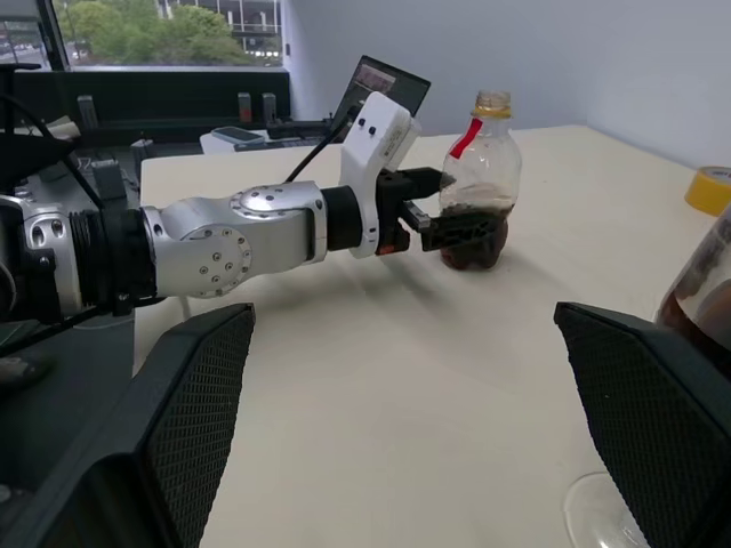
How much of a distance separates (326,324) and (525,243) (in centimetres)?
24.0

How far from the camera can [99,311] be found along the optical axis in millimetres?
275

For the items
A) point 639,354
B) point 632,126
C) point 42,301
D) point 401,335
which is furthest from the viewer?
point 632,126

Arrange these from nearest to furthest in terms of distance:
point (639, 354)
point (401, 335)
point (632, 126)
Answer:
point (639, 354) < point (401, 335) < point (632, 126)

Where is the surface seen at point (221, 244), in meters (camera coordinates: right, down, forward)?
(-0.089, -0.019, 0.289)

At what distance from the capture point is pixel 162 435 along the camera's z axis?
0.060 meters

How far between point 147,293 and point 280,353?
96 millimetres

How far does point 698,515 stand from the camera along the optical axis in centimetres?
6.2

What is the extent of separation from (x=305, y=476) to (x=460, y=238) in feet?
0.745

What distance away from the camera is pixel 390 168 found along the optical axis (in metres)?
0.335

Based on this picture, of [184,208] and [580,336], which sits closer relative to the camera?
[580,336]

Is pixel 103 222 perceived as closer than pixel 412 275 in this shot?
Yes

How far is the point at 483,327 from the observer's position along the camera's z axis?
0.356m

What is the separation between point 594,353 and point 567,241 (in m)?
0.426

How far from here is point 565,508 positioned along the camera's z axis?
236 millimetres

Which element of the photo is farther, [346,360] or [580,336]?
[346,360]

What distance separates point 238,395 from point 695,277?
0.604 feet

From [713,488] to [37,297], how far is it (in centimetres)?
29.9

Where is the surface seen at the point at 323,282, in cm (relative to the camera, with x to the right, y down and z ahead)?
(-3.1, 0.7, 39.6)

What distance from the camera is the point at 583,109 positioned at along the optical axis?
2.679ft

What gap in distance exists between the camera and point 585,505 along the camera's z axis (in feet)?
0.781

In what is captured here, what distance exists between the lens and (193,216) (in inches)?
11.18

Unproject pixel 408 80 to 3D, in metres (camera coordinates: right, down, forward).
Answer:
(0.094, -0.375, 0.868)
